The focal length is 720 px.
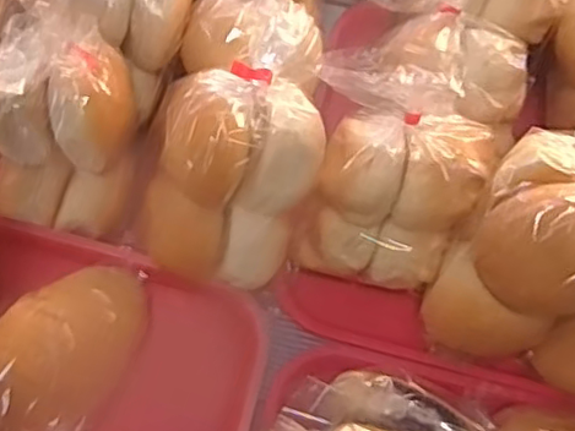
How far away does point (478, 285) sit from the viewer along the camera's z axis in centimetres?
50.8

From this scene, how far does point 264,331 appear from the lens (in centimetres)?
52.7

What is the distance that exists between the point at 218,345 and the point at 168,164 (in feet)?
0.478

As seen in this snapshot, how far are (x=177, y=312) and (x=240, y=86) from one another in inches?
6.89

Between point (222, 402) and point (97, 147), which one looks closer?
point (97, 147)

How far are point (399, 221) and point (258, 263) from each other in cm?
10.1

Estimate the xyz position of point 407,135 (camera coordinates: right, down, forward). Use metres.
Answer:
(0.074, -0.050, 0.493)

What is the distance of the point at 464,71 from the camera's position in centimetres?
52.9

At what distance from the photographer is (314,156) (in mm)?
478

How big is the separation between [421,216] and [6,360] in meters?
0.294

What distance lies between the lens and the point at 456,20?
546 millimetres

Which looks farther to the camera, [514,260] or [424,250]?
[424,250]

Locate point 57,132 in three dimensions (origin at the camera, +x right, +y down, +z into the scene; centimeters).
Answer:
(-14.9, -5.3, 45.2)

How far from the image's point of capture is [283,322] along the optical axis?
0.554 metres

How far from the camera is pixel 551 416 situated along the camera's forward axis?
51.4 centimetres

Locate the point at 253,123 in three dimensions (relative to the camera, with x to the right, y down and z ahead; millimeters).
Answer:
(-24, -56, 456)

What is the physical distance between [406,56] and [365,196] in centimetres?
9.7

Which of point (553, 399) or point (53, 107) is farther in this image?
point (553, 399)

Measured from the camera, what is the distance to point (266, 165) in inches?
18.32

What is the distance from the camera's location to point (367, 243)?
0.540 meters

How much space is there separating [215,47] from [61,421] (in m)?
0.276
